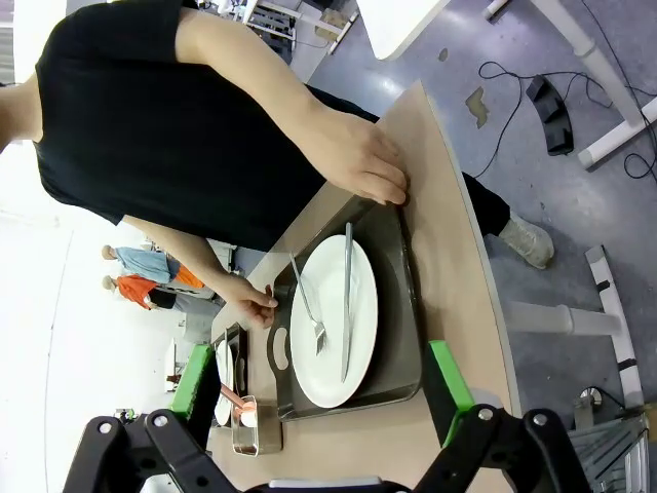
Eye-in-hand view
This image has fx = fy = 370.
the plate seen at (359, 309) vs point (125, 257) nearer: The plate seen at (359, 309)
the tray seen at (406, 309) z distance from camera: 431 millimeters
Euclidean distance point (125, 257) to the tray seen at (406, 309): 3716 millimeters
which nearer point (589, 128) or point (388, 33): Point (388, 33)
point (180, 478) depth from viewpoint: 70 millimeters
